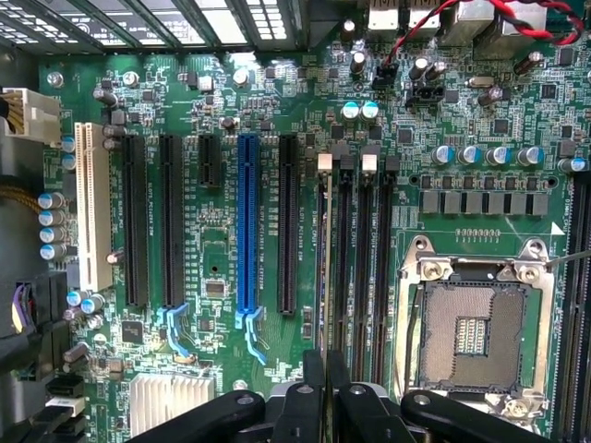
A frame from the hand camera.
<question>how far away is pixel (162, 353) from the processor socket near (471, 337)
(A) 10.2 inches
(B) 6.5 inches
(C) 24.7 inches
(D) 15.9 inches</question>
<answer>B</answer>
<question>What's the distance to the processor socket near (471, 337) from the camera position?
(A) 22.9 inches
(B) 7.3 inches
(C) 40.4 inches
(D) 12.9 inches</question>
<answer>B</answer>
<question>Checking: how far is pixel (471, 174) from my camera right now?
(A) 26.2 inches
(B) 13.6 inches
(C) 3.7 inches
(D) 7.1 inches</question>
<answer>D</answer>
<question>From this vantage point, how far off is pixel (79, 89)?
(A) 7.5 inches
(B) 1.5 inches
(C) 4.4 inches
(D) 2.5 inches</question>
<answer>A</answer>
<question>Tell me the distance from the viewpoint to pixel (261, 307).
(A) 20.3 inches
(B) 4.7 inches
(C) 12.4 inches
(D) 7.6 inches</question>
<answer>D</answer>
<question>Find the depth of pixel (494, 404).
(A) 7.3 inches
(B) 23.0 inches
(C) 13.0 inches
(D) 40.7 inches</question>
<answer>A</answer>
<question>please estimate depth for pixel (115, 414)
(A) 15.8 inches
(B) 58.8 inches
(C) 8.2 inches
(D) 30.5 inches</question>
<answer>C</answer>
<question>From this vantage point, how far off is pixel (84, 347)?
(A) 8.0 inches
(B) 32.2 inches
(C) 16.1 inches
(D) 4.0 inches</question>
<answer>A</answer>
